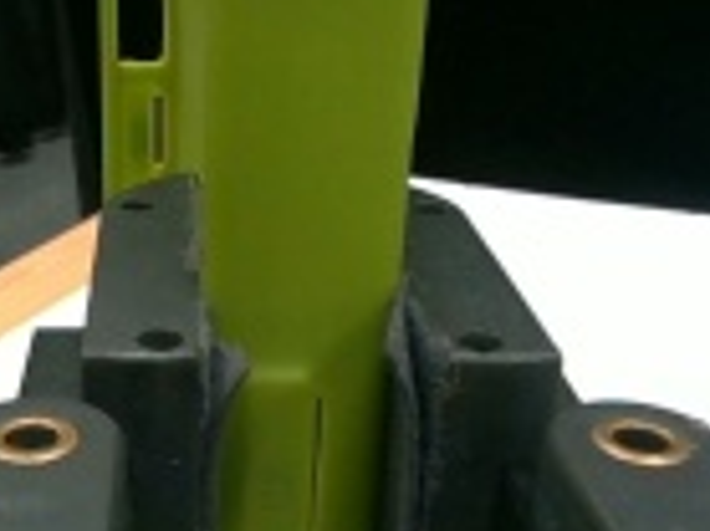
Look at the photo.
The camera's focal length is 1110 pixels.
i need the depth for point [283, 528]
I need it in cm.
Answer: 9.3 cm
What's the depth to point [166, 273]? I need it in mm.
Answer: 94 mm
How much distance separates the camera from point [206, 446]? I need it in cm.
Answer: 8.5 cm
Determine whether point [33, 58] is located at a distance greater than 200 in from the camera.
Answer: no
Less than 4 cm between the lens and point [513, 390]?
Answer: no
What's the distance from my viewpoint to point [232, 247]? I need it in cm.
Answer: 8.6 cm
